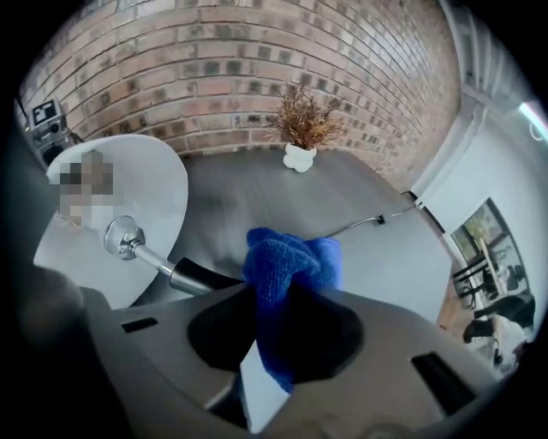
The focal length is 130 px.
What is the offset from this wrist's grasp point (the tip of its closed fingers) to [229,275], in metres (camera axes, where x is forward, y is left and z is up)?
(0.093, 0.070, -0.045)

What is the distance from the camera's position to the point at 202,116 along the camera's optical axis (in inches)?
13.32

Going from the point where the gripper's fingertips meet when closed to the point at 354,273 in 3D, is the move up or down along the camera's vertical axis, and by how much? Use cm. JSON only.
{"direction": "down", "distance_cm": 6.0}

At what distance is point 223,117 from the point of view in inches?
14.53

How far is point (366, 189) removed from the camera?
43.1cm

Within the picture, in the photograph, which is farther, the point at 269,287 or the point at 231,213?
the point at 231,213

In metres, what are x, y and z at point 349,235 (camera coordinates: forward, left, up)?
(0.285, -0.182, -0.044)

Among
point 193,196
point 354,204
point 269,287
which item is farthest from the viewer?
point 354,204

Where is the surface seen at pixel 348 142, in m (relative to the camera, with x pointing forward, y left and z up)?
(0.648, -0.439, 0.446)

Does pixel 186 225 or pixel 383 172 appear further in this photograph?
pixel 383 172

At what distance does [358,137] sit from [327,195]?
0.612m

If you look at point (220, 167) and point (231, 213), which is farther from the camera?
point (220, 167)

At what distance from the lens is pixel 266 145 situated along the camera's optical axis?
0.516m

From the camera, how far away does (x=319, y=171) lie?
0.455 metres

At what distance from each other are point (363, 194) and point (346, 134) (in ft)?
1.416

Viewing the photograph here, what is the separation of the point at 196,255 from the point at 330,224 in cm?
29.9

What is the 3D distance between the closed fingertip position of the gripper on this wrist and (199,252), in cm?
17.2

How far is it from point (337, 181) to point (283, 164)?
206 millimetres

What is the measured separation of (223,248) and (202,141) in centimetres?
42.3

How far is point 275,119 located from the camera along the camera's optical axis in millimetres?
441

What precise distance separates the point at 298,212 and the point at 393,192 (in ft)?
1.748

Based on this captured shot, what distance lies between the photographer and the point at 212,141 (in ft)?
1.388

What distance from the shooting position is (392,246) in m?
0.279

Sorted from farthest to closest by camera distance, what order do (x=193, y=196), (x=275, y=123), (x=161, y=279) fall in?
1. (x=275, y=123)
2. (x=193, y=196)
3. (x=161, y=279)

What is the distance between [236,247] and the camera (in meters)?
0.234

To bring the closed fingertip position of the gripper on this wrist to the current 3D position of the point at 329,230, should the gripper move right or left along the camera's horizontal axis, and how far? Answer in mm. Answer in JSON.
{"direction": "right", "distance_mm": 135}

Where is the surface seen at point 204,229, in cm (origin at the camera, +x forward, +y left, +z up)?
(24.7, 14.6, -2.5)
